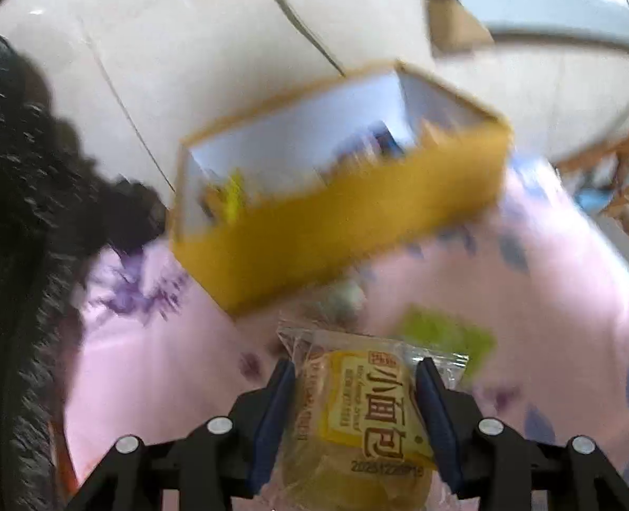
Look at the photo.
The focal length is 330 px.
**Which has the larger depth value, the point at (214,454) or the point at (597,94)?**
the point at (597,94)

**Could you estimate how far the point at (515,51) is from the camera?**
423 millimetres

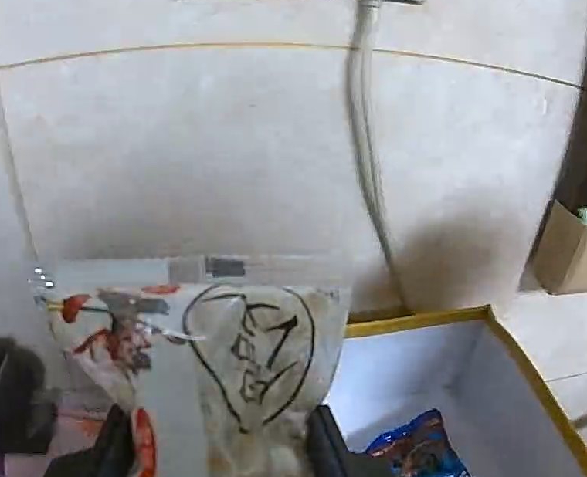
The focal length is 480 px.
**Which has the larger depth value, the point at (362,317) or the point at (134,408)?**
the point at (362,317)

**Could you estimate how far the point at (123,226) is from the camera?**
354 millimetres

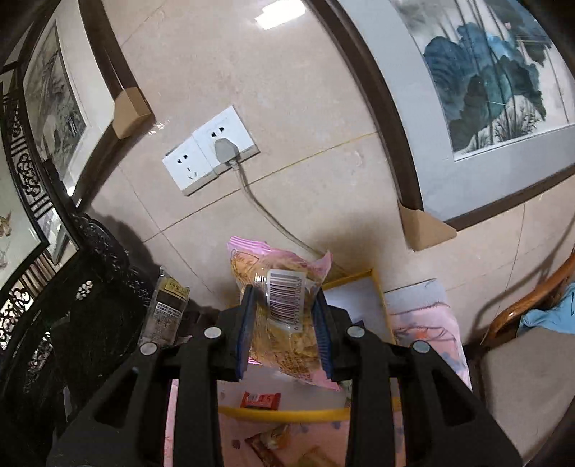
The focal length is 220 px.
**Which has the larger depth value, the point at (433,175) or the point at (296,326)?**
the point at (433,175)

**Could you estimate how far the point at (295,305) is from the camera?**
108 millimetres

